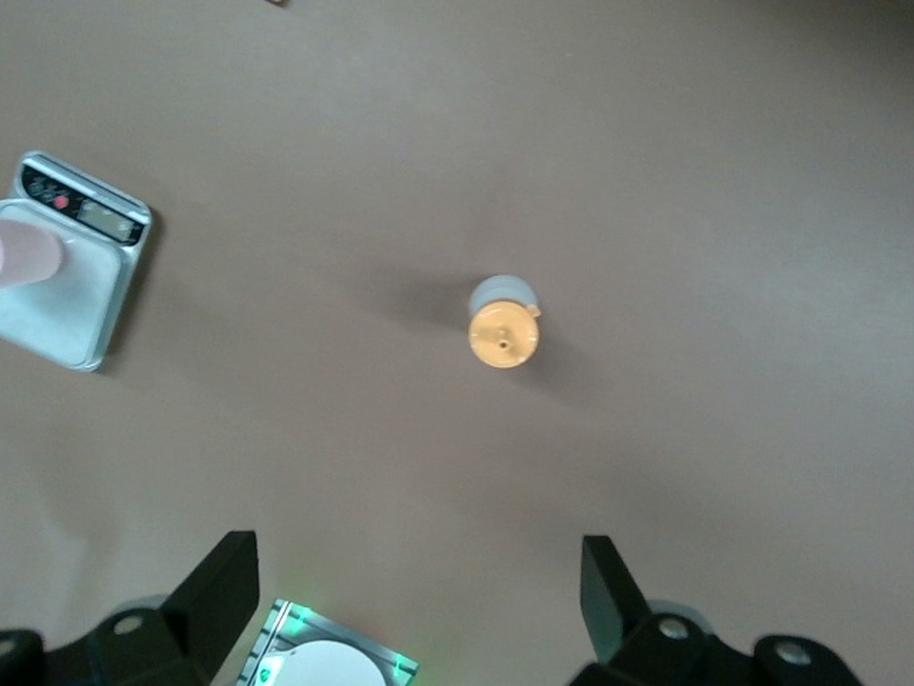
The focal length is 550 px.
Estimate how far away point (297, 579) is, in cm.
67.1
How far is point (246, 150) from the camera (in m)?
0.57
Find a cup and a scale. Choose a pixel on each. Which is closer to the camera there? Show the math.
Cup: at (30, 249), depth ≈ 52.7 cm
Scale: at (62, 317), depth ≈ 58.5 cm
Depths: 52.7 < 58.5
Closer to the camera: cup
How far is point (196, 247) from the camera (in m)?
0.60
